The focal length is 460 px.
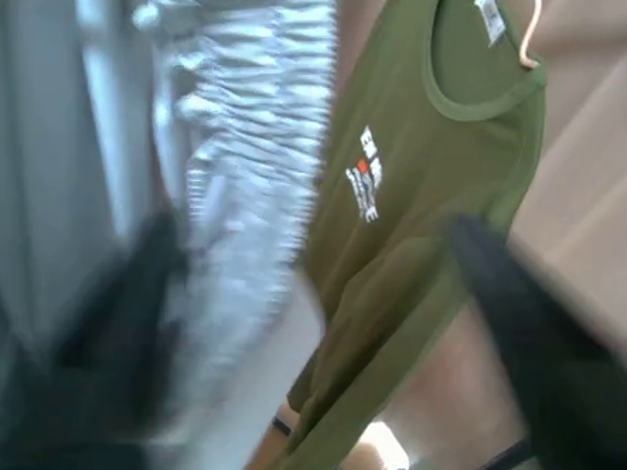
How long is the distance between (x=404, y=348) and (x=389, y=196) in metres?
0.151

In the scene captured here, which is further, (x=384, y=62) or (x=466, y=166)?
(x=384, y=62)

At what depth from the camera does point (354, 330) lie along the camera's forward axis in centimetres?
41.3

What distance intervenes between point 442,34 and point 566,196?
12.09 inches

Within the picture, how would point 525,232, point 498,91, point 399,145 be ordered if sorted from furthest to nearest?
point 525,232, point 399,145, point 498,91

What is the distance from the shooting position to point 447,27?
1.383 ft

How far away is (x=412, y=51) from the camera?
47.9 centimetres

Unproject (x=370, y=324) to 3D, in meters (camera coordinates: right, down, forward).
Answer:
(0.047, 0.077, 0.397)

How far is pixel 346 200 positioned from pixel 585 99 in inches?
11.39

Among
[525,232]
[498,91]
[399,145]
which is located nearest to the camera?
[498,91]

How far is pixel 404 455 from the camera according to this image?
42.74 inches

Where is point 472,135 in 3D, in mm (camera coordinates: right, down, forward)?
(118, -75, 354)

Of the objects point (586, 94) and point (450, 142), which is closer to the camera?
point (450, 142)

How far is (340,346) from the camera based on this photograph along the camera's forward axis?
0.435m

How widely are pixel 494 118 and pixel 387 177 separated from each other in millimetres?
147

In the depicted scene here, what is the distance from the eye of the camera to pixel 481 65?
14.20 inches

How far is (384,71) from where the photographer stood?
20.99 inches

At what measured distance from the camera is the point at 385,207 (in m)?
0.457

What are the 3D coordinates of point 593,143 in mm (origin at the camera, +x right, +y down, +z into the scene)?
(328, -107, 562)

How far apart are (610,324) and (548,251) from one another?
0.500 feet

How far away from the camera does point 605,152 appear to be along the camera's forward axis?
56.2 centimetres

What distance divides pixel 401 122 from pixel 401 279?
0.591ft
